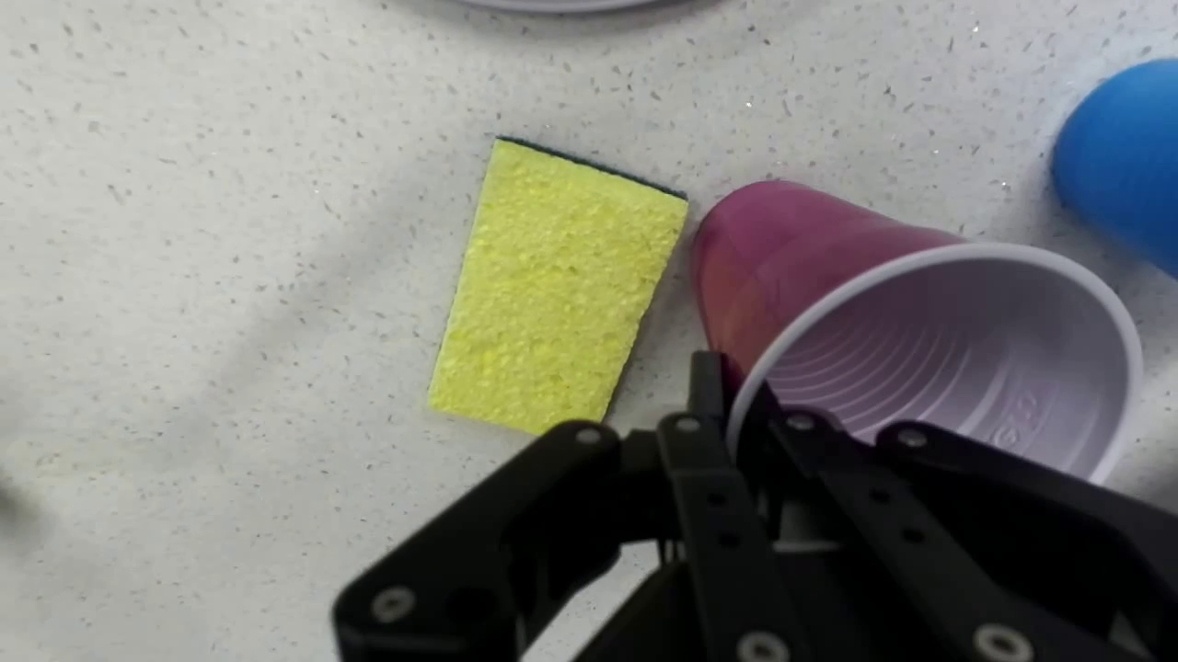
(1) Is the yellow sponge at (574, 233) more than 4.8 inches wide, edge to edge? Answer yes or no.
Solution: no
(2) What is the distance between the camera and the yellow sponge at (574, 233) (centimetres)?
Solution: 23.0 centimetres
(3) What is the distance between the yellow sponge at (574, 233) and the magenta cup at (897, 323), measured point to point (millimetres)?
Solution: 107 millimetres
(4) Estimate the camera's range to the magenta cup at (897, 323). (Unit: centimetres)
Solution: 20.7 centimetres
